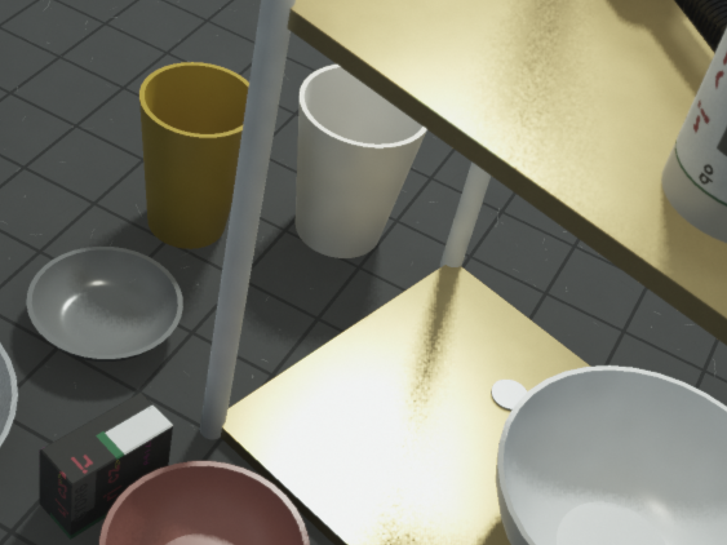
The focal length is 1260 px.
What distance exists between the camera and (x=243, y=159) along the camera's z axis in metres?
0.571

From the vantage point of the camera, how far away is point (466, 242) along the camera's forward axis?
0.819 meters

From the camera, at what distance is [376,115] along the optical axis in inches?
32.60

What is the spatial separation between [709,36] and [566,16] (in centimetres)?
6.2

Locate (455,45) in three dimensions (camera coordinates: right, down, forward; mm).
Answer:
(37, -93, 516)

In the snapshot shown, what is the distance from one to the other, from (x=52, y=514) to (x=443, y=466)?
0.709 ft

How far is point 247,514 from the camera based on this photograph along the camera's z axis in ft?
2.183

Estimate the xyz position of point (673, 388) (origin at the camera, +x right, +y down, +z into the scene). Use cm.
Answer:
(17.3, 6.4, 70.6)

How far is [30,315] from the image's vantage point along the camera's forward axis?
725 millimetres

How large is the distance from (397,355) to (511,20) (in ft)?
0.931

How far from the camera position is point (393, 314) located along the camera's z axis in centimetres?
79.4

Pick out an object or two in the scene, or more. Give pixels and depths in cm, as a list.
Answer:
- cup [349,171]: 77.0 cm
- box [102,462]: 63.1 cm

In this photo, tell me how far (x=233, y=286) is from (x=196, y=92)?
213 millimetres

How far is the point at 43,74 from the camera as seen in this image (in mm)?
914

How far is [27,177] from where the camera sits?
2.742 ft
